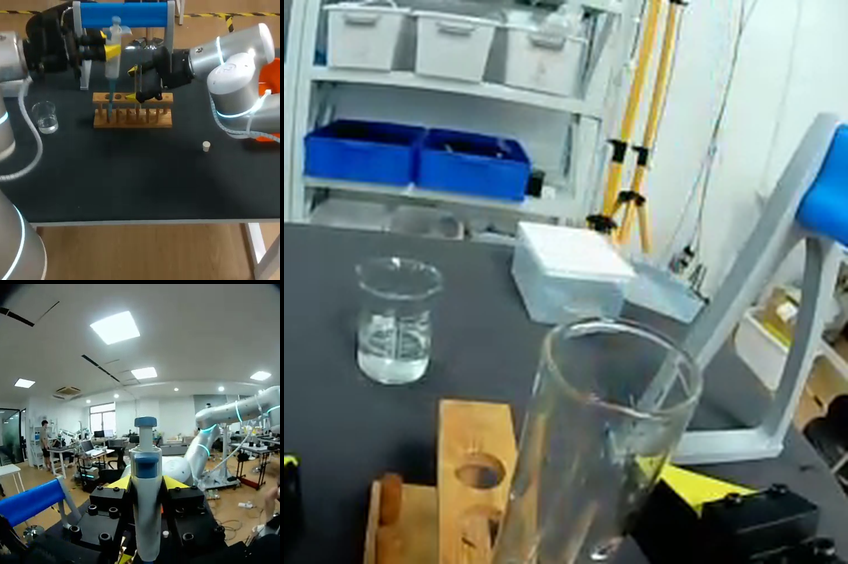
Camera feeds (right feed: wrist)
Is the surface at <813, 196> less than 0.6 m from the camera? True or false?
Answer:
True
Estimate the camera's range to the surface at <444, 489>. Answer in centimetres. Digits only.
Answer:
16.9
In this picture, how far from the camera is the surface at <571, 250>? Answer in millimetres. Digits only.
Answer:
520
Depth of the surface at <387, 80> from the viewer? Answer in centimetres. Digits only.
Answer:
147.3
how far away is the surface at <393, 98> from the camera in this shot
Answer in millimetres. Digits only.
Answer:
1979
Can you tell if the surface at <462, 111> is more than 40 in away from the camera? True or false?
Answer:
True
